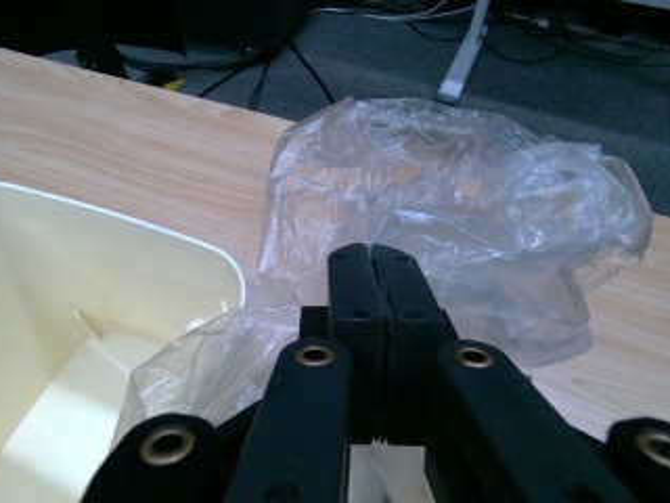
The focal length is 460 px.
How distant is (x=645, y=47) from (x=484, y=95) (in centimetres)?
73.6

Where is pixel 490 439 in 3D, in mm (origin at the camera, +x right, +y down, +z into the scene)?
(18, 22, 54)

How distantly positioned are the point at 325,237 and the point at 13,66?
1.765 ft

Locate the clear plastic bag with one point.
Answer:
[470, 210]

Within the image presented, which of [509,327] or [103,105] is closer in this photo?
[509,327]

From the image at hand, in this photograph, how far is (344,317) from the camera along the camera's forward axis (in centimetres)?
8.0

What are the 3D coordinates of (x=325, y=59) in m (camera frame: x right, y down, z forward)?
(-0.034, -0.691, 1.636)

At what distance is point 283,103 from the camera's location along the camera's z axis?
1.49 metres

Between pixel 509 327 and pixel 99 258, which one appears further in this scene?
pixel 99 258

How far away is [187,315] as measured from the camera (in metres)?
0.24

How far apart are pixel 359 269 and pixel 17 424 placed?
0.28 m

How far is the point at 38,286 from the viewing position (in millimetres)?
247

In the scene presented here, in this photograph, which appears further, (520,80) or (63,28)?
(520,80)

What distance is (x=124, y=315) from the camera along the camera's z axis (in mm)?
273

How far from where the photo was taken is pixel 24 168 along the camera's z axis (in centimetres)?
40.7

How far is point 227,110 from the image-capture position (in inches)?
17.98

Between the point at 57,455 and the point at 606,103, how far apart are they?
69.26 inches

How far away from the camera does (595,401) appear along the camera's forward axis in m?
0.29
